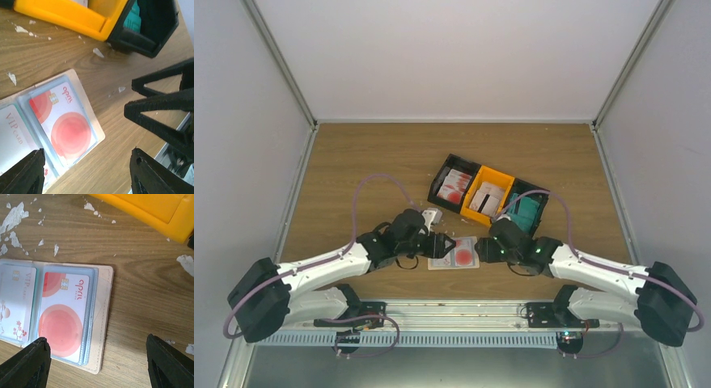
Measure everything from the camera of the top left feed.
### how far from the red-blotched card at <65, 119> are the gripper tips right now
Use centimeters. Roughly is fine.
10

